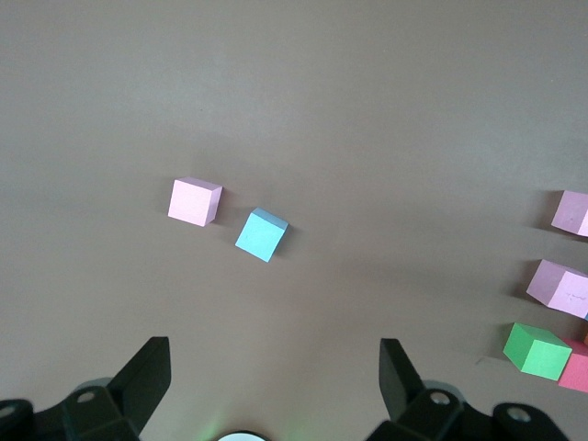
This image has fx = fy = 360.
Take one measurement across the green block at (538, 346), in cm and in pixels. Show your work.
True size: about 7.8 cm
Edge pixels: (530, 373), (544, 330)
Size in pixels = sqrt((544 - 530)^2 + (373 - 330)^2) = 45 px
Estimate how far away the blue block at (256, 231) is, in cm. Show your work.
True size: about 5.9 cm
Edge pixels: (244, 225), (277, 242)
Size in pixels = sqrt((277 - 244)^2 + (242 - 225)^2) = 37 px
Distance from the camera = focal length * true size / size in pixels = 360 * 5.9 / 37 = 57.4 cm
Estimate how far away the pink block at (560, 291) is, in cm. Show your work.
True size: about 6.6 cm
Edge pixels: (555, 309), (568, 269)
Size in pixels = sqrt((568 - 555)^2 + (309 - 269)^2) = 42 px
Distance from the camera = focal length * true size / size in pixels = 360 * 6.6 / 42 = 56.6 cm
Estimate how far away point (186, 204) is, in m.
0.555
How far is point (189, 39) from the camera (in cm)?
56.4
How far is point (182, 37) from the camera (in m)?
0.564
